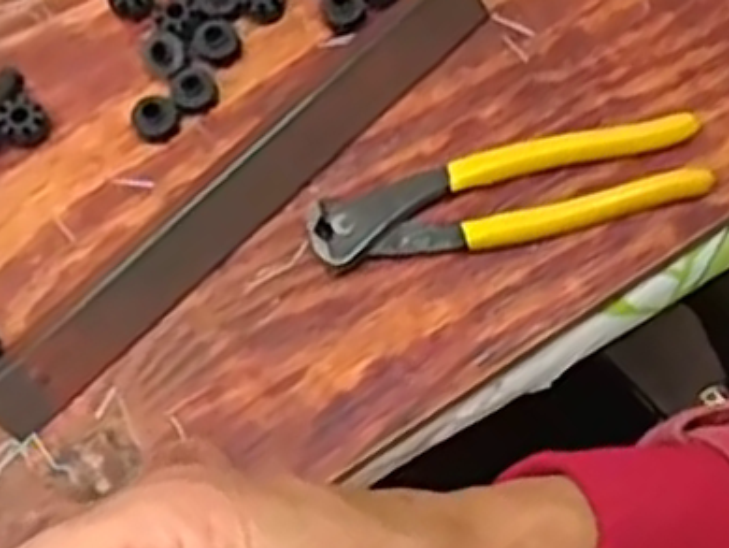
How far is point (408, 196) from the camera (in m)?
0.48
